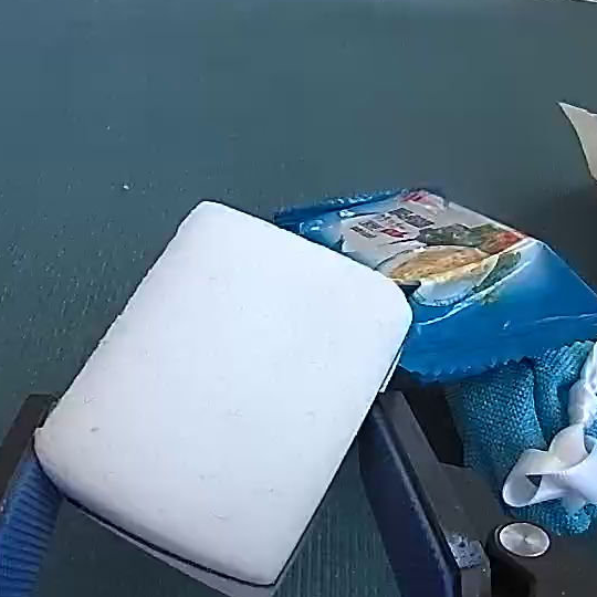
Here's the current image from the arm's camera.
Operator: If the blue packet at (489,290) is struck on the side facing away from the white sponge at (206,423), which way does it get knocked from the camera's view, right or left?
(a) left
(b) right
Robot: a
Operator: The arm sets a ruler down so it separates the blue packet at (489,290) from the white sponge. Which side of the ruler is the white sponge on in the image, right or left?
(a) right
(b) left
Robot: b
Operator: If a banner gradually covered the image from the bottom up, which of the blue packet at (489,290) or the white sponge would be hidden first?
(a) the white sponge
(b) the blue packet
Robot: a
